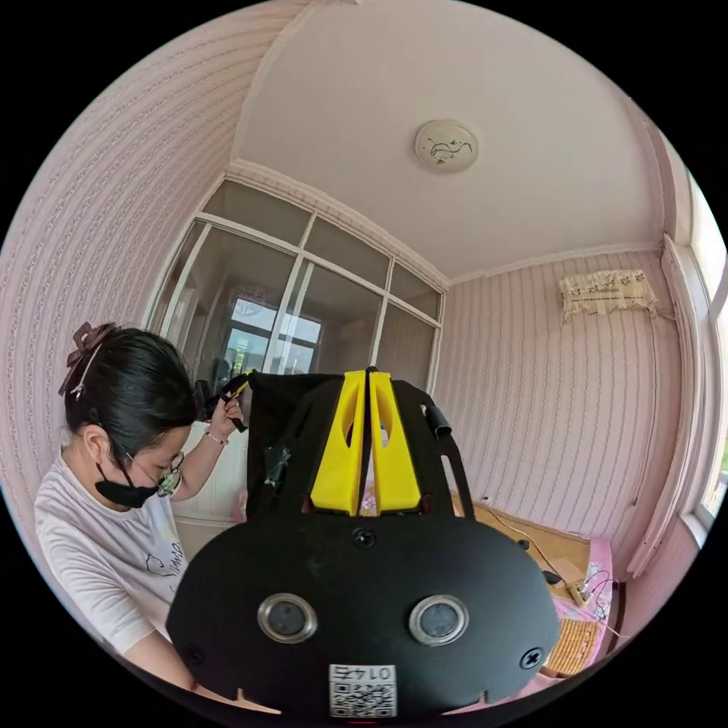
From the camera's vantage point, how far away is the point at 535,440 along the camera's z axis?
1483 millimetres

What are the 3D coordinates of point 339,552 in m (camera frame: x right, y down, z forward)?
(-0.006, 0.045, 0.040)

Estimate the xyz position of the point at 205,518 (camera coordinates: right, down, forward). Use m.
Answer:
(-1.681, 1.558, 1.501)

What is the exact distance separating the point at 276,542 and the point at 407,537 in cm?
3.4

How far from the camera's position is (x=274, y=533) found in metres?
0.04

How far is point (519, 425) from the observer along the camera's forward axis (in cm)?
163.9

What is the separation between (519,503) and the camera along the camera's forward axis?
1.45 metres

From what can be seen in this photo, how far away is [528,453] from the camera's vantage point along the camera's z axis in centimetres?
150.2

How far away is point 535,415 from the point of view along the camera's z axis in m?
1.52

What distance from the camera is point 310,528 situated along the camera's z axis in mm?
45

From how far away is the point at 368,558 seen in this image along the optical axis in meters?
0.04

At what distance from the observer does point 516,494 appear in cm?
150.1

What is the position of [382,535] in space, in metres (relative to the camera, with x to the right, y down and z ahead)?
(0.004, 0.042, 0.044)
